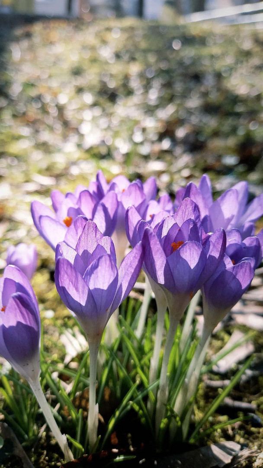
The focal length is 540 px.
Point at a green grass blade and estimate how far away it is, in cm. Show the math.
Position in the image: (220, 398)
Opposite edges: (189, 442), (251, 355)
Apparent size = √((251 − 189)² + (442 − 355)²) = 107 px
Actual size ≈ 5.5 cm
Distance = focal length × actual size / apparent size = 540 × 5.5 / 107 = 27.8 cm
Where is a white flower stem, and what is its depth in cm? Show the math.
Position in the image: (164, 374)
Opposite edges: (156, 435), (174, 315)
Apparent size = √((174 − 156)² + (435 − 315)²) = 121 px
Actual size ≈ 5.7 cm
Distance = focal length × actual size / apparent size = 540 × 5.7 / 121 = 25.4 cm
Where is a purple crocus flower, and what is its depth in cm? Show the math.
Position in the image: (94, 292)
Opposite edges: (90, 445), (95, 224)
Apparent size = √((95 − 90)² + (445 − 224)²) = 221 px
Actual size ≈ 9.1 cm
Distance = focal length × actual size / apparent size = 540 × 9.1 / 221 = 22.2 cm
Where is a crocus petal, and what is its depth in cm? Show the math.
Position in the image: (128, 274)
Opposite edges: (112, 312), (141, 243)
Apparent size = √((141 − 112)² + (312 − 243)²) = 75 px
Actual size ≈ 3.1 cm
Distance = focal length × actual size / apparent size = 540 × 3.1 / 75 = 22.3 cm
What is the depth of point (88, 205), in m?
0.27
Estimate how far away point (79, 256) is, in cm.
22.7
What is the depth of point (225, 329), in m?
0.41
